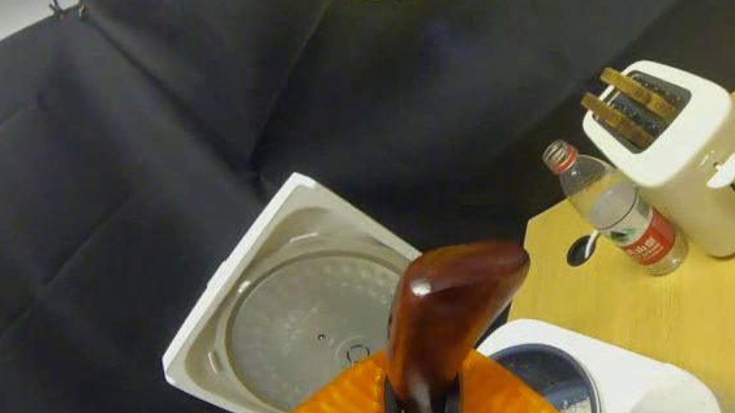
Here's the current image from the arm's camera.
Operator: i need the depth for the surface at (90, 252)
Tell me briefly.
Robot: About 86.0 centimetres from the camera.
Operator: Say which is nearer to the lens: the surface at (403, 94) or the surface at (157, 184). Tell me briefly.
Robot: Going with the surface at (403, 94).
Operator: Please report the distance between the lens and the surface at (593, 233). Answer in a sentence.
Robot: I'd say 56.9 centimetres.
Operator: Check whether the distance from the camera to the surface at (289, 396) exceeds 20 centimetres.
Robot: yes
Operator: So how far away from us is the surface at (164, 194) in this picture? Answer in a sentence.
Robot: Its depth is about 97.4 centimetres.
Operator: What's the depth of the surface at (679, 259) in this frame? Answer in a sentence.
Robot: Its depth is about 38.2 centimetres.
Operator: Please give distance of the surface at (679, 259) from the surface at (157, 184). Answer in a sentence.
Robot: That's roughly 107.5 centimetres.
Operator: Distance, the surface at (289, 396) to the surface at (90, 252)? Tell me briefly.
Robot: About 80.4 centimetres.
